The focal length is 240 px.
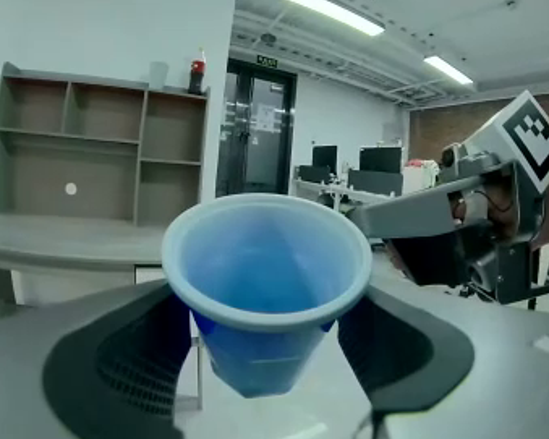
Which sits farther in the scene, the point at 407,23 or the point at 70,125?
the point at 407,23

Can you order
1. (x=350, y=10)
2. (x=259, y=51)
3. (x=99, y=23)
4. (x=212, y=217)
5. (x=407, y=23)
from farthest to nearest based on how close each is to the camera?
(x=259, y=51) > (x=407, y=23) > (x=350, y=10) > (x=99, y=23) > (x=212, y=217)

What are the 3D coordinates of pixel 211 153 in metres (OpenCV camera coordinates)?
(-0.287, -0.294, 1.049)

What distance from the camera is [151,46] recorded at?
2.753 ft

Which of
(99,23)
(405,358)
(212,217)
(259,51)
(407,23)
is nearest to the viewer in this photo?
(405,358)

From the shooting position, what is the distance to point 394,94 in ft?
13.938

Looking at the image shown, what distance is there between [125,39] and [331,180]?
313.0 centimetres

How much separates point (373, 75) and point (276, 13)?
2.386 metres

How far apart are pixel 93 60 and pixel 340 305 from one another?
1.260 metres

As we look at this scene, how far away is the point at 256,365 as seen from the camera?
3.43 inches

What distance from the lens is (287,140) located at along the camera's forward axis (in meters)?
4.025

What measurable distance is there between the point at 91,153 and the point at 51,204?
29.9 cm

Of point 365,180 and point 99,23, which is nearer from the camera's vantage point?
point 99,23

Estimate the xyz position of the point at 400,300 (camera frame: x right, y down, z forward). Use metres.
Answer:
(0.035, 0.024, 0.067)

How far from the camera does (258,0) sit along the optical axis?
2041 mm

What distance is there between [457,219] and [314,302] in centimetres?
13.8

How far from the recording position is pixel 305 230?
0.322ft

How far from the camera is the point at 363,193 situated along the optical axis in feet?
8.884

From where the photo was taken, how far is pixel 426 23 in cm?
211.1

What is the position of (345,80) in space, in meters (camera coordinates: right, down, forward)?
(1.330, -2.467, 3.842)

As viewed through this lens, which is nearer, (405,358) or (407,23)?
(405,358)

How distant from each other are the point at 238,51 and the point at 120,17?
298.9cm

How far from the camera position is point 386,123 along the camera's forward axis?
482.5cm
